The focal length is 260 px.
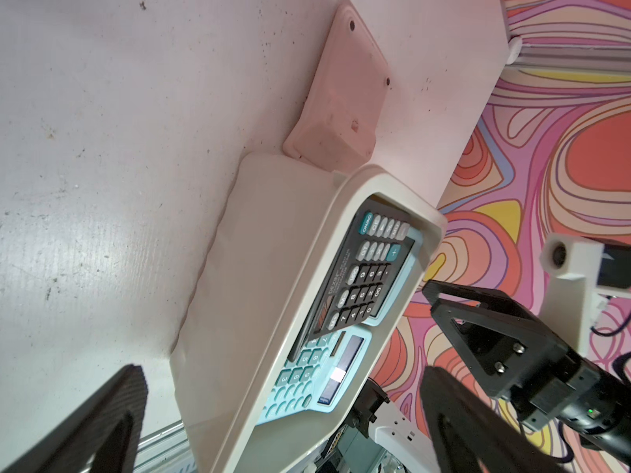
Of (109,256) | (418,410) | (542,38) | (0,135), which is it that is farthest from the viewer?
(418,410)

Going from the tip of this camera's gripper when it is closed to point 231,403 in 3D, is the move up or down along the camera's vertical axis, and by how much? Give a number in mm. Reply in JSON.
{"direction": "down", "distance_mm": 60}

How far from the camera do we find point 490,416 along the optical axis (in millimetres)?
74

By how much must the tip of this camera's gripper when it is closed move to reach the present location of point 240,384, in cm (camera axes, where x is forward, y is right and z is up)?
(8.4, -4.5, -4.5)

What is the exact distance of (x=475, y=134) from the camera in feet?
2.364

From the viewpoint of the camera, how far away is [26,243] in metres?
0.162

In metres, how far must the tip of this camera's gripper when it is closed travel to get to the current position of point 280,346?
0.068

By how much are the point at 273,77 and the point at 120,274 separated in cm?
21.0

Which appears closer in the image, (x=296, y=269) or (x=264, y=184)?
(x=296, y=269)

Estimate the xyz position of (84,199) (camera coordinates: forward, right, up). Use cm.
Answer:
(17.5, -16.3, 2.5)

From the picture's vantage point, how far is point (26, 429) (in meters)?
0.211

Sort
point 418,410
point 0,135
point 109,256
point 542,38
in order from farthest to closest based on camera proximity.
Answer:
1. point 418,410
2. point 542,38
3. point 109,256
4. point 0,135

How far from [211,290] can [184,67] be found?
173 mm

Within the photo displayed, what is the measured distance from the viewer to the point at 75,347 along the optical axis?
21.2cm

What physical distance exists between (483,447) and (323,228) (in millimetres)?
103

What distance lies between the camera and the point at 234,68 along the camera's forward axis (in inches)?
8.26

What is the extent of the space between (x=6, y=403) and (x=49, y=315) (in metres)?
0.077

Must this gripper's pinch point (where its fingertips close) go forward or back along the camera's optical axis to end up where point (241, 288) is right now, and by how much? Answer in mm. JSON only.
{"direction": "forward", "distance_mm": 109}

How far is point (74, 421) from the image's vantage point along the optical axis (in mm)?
60

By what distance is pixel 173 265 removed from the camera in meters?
0.245

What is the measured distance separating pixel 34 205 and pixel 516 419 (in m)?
0.844

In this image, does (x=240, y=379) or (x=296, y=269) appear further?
(x=240, y=379)

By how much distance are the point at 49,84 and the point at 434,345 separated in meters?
0.872

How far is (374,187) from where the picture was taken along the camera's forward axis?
0.510 feet

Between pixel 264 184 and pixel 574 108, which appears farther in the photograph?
pixel 574 108

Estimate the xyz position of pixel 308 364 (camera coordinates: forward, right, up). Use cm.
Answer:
(28.7, -0.9, -12.9)

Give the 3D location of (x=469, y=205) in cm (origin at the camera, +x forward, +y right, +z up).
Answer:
(72.6, 40.0, 7.8)
